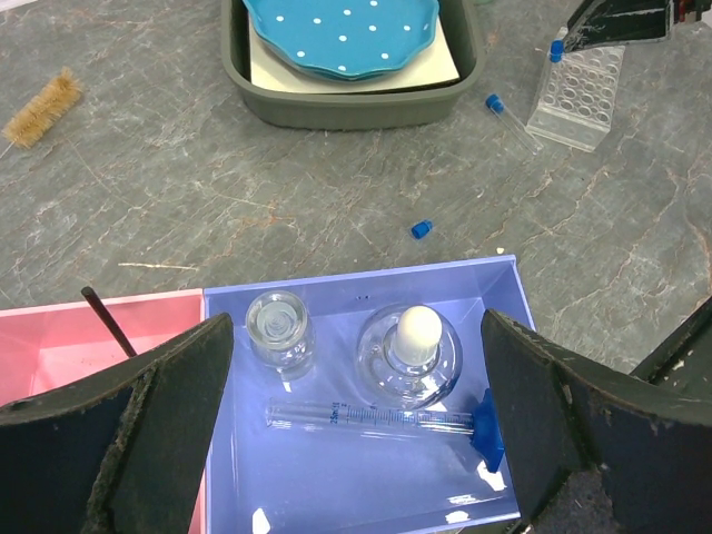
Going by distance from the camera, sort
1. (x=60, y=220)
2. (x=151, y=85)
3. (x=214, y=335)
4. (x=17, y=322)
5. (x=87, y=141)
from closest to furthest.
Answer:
(x=214, y=335) < (x=17, y=322) < (x=60, y=220) < (x=87, y=141) < (x=151, y=85)

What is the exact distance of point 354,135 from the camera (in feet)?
1.485

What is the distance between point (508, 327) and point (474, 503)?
0.812ft

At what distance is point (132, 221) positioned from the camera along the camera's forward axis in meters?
0.396

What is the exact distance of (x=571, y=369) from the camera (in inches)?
3.65

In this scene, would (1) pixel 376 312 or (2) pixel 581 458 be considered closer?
(2) pixel 581 458

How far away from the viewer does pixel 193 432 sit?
11.4 centimetres

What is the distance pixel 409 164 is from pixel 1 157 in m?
0.396

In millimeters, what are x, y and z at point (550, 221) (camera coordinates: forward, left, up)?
(425, -184, 46)

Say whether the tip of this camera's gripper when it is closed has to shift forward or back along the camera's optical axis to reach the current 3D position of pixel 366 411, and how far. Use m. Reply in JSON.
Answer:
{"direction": "forward", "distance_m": 0.170}

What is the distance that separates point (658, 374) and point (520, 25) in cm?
43.6

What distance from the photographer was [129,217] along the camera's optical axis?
0.398 meters

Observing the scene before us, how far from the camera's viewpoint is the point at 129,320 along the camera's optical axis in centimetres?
31.7

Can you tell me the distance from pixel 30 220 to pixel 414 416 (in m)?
0.377

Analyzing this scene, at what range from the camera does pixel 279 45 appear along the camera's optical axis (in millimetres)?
415

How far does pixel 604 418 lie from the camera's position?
2.94 inches

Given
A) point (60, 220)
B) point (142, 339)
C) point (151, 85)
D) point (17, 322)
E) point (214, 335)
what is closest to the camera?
point (214, 335)

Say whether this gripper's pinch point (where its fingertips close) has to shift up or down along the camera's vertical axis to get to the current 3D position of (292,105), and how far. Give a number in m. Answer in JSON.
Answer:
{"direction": "up", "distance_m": 0.170}

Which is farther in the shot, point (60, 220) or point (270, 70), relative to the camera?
point (270, 70)

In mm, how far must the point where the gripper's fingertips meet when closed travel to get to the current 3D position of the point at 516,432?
60

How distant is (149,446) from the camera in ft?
0.298

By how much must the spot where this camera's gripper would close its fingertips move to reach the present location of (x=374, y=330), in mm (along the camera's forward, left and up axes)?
(162, -10, -26)

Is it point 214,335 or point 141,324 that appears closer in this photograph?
point 214,335

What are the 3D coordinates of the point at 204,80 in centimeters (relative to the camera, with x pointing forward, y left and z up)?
(47.0, 17.2, 20.4)

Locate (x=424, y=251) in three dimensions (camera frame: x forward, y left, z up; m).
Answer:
(0.403, -0.057, 0.015)

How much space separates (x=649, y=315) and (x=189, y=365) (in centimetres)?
41.4

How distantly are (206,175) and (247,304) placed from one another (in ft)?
0.550
